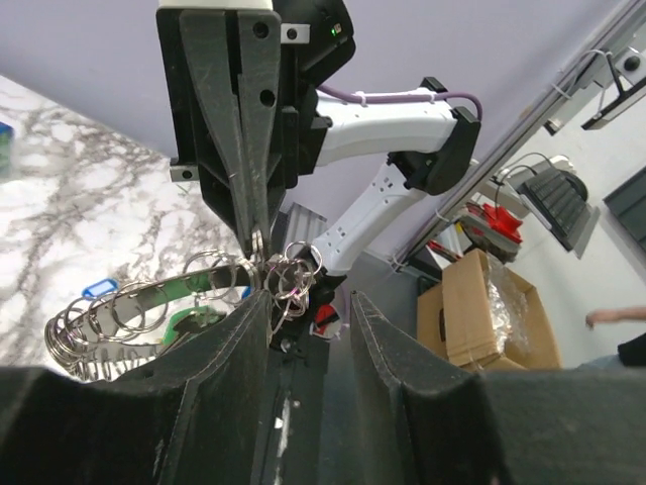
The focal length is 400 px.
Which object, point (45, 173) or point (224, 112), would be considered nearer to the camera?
point (224, 112)

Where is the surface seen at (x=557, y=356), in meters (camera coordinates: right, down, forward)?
(0.434, 0.203, 0.733)

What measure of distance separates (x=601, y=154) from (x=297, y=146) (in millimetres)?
3118

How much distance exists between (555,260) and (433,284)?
2.056 m

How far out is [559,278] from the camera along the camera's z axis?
2.563 meters

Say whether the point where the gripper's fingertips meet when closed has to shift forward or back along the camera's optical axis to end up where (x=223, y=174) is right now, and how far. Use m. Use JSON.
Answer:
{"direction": "forward", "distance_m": 0.063}

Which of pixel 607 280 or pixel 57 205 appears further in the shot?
pixel 607 280

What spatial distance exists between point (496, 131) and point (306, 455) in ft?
2.273

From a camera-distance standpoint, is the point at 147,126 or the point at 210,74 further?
the point at 147,126

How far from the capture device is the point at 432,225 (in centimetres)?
92.7

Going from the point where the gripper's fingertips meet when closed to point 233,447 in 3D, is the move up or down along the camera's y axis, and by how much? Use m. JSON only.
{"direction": "down", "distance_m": 0.026}

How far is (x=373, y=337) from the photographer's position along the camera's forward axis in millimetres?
96

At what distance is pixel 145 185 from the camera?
0.755 m

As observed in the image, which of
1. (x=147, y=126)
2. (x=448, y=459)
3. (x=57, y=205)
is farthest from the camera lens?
(x=147, y=126)

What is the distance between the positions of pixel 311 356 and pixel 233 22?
0.578 metres

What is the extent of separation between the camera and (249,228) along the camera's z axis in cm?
18.4

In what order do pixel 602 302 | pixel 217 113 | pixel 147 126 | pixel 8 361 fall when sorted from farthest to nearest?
pixel 602 302 > pixel 147 126 > pixel 8 361 > pixel 217 113

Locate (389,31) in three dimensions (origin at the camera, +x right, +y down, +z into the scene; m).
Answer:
(0.113, -0.384, 0.700)

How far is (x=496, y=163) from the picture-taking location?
0.808 metres

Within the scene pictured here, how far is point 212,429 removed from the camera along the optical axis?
0.071 m

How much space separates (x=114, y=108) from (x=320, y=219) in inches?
20.02

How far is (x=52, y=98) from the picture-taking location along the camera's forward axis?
81.8cm

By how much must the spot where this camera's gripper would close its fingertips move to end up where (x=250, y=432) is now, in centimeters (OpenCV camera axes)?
(-1.4, 3.1, -4.4)

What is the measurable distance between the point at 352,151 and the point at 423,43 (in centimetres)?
42.8

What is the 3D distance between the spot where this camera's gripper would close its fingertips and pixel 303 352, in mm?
558

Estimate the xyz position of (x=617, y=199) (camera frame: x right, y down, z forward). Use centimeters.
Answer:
(182.3, -29.8, 244.5)

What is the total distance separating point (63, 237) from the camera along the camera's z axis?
1.958 feet
